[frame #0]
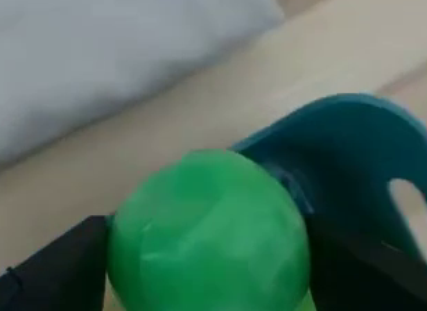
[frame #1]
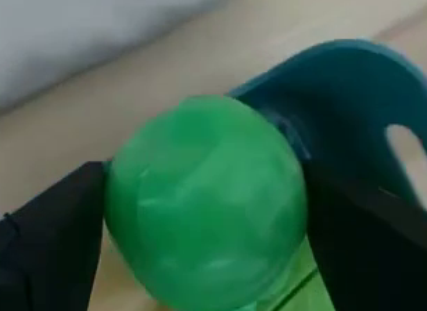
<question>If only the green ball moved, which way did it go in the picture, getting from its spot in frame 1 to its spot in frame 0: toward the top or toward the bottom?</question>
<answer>toward the bottom</answer>
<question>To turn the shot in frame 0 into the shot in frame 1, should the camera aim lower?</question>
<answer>yes</answer>
